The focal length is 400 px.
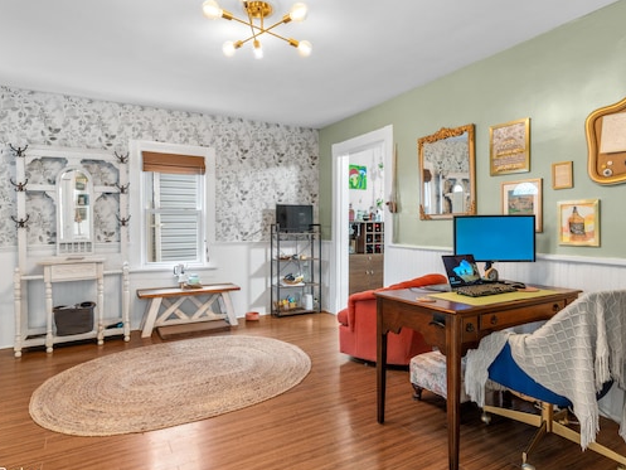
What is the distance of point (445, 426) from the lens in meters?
2.50

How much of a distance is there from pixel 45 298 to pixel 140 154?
1820mm

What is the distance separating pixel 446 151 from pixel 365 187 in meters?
4.04

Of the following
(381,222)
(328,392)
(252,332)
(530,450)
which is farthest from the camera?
(381,222)

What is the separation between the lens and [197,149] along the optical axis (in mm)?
4934

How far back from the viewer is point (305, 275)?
19.0ft

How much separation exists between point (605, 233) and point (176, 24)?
3199 millimetres

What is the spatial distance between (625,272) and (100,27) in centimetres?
384

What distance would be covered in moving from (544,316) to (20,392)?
11.9 ft

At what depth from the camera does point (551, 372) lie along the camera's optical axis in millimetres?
1886

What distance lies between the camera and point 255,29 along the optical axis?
2867 mm

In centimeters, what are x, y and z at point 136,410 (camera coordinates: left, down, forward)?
(118, 117, 267)

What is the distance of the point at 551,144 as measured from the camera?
2.94 meters

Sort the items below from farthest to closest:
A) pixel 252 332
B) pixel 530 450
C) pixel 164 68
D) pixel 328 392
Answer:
pixel 252 332 → pixel 164 68 → pixel 328 392 → pixel 530 450

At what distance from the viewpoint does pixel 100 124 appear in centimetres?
440

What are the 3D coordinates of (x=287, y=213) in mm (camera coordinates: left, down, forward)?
(341, -289, 5341)

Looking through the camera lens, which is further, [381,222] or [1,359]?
[381,222]

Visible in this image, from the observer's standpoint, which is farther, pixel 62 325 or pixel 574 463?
pixel 62 325

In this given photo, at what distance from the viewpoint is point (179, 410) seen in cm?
267

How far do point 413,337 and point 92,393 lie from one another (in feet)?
8.32

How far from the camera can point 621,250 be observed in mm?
2574

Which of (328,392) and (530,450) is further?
(328,392)

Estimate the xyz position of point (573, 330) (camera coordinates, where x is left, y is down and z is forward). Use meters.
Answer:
(-1.14, 0.42, 1.80)
